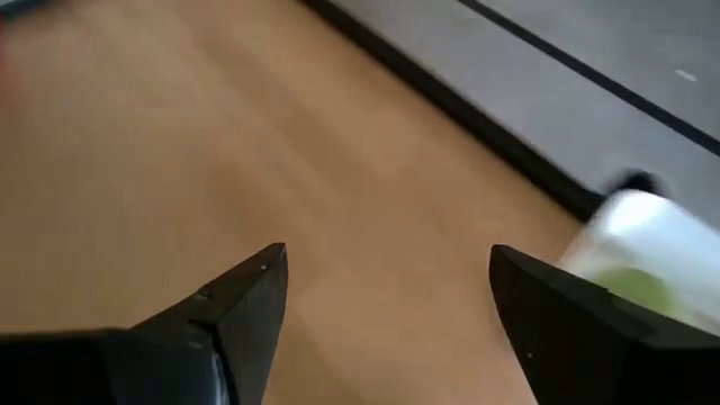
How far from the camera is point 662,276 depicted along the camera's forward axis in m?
0.264

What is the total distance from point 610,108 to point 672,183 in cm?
36.4

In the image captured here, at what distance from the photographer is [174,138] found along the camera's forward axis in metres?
0.385

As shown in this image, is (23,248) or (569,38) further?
(569,38)

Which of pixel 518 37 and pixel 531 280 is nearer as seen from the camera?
pixel 531 280

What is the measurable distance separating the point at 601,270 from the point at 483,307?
0.299 ft

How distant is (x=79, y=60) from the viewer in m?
0.446

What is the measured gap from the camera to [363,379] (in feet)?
0.901

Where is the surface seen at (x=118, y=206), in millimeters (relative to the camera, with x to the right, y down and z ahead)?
(-231, 4, 349)

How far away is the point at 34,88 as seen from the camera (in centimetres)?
42.6

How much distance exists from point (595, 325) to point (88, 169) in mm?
444

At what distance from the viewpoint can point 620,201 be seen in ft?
0.818

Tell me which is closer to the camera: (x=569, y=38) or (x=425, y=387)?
(x=425, y=387)

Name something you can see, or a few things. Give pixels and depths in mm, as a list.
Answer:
- white basket (641,253): 257 mm

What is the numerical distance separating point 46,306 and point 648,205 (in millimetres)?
475

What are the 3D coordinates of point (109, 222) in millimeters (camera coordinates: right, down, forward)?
(-235, 19, 342)

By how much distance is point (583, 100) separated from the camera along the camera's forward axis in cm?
146.4

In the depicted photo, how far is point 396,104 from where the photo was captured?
1.299ft
